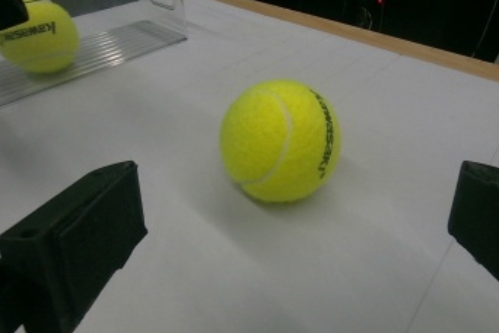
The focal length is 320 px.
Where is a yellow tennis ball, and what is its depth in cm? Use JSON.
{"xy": [280, 140], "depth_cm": 14.5}
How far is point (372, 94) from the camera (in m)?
0.281
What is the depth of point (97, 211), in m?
0.068
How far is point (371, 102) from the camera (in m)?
0.271
